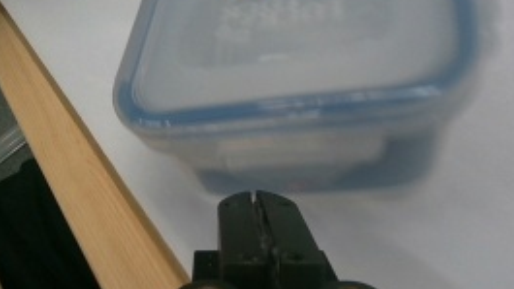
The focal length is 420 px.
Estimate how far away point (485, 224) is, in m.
0.12
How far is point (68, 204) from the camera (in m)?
0.20
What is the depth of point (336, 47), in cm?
9.9
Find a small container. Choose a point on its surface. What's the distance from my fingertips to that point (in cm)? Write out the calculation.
Where the fingertips would meet: at (251, 227), depth ≈ 11.2 cm
Small container: at (295, 74), depth ≈ 10.0 cm
Ahead = object depth - fingertip depth = 10.0 - 11.2 = -1.2 cm
Right of the fingertips ≈ 0.9 cm
Down from the fingertips ≈ -3.7 cm
Distance = √(ahead² + right² + down²) = √((-1.2)² + 0.9² + (-3.7)²) = 4.0 cm
